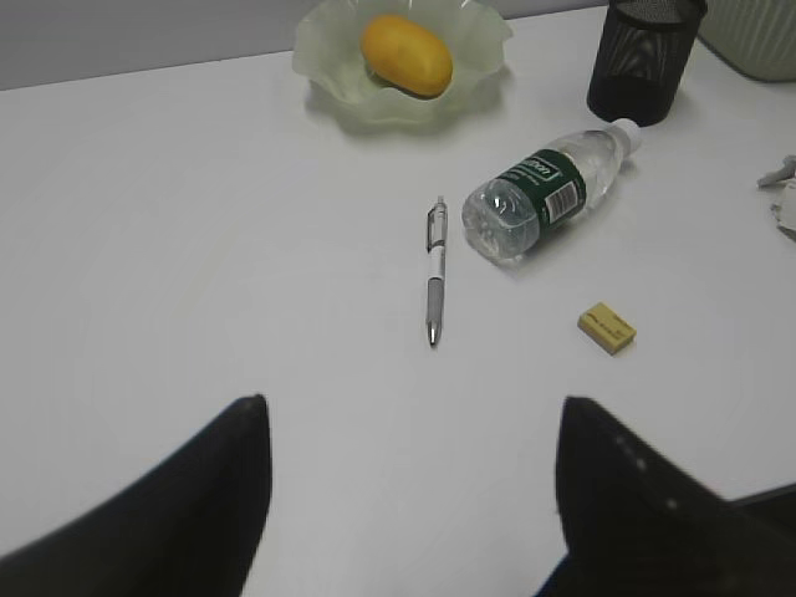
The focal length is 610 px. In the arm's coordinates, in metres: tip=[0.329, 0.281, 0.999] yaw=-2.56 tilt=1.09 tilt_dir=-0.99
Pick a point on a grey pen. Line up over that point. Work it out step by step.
Grey pen: at (438, 217)
Spot straight below the gripper: below the image
Offset right in the image ≈ 0.025 m
Offset up in the image ≈ 0.306 m
Image right, in the arm's axes = (cos(yaw), sin(yaw)) = (cos(-2.56), sin(-2.56)) = (-0.836, -0.549)
Image up, in the arm's axes = (-sin(yaw), cos(yaw)) = (0.549, -0.836)
Move = offset right × image right + offset up × image up = 0.025 × (-0.836, -0.549) + 0.306 × (0.549, -0.836) = (0.147, -0.270) m
Goal = tip + move = (0.329, 0.281) + (0.147, -0.270) = (0.476, 0.011) m
Length of the move = √(0.147² + (-0.270)²) = 0.307 m
Lined up to begin with (within 0.02 m)? 0.307 ≥ 0.02, so no
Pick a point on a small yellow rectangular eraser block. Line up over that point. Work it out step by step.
Small yellow rectangular eraser block: at (606, 328)
Spot straight below the gripper: below the image
Offset right in the image ≈ 0.135 m
Offset up in the image ≈ 0.193 m
Image right, in the arm's axes = (cos(yaw), sin(yaw)) = (cos(-2.56), sin(-2.56)) = (-0.836, -0.549)
Image up, in the arm's axes = (-sin(yaw), cos(yaw)) = (0.549, -0.836)
Move = offset right × image right + offset up × image up = 0.135 × (-0.836, -0.549) + 0.193 × (0.549, -0.836) = (-0.007, -0.235) m
Goal = tip + move = (0.329, 0.281) + (-0.007, -0.235) = (0.322, 0.046) m
Length of the move = √((-0.007)² + (-0.235)²) = 0.235 m
Lined up to begin with (within 0.02 m)? 0.235 ≥ 0.02, so no
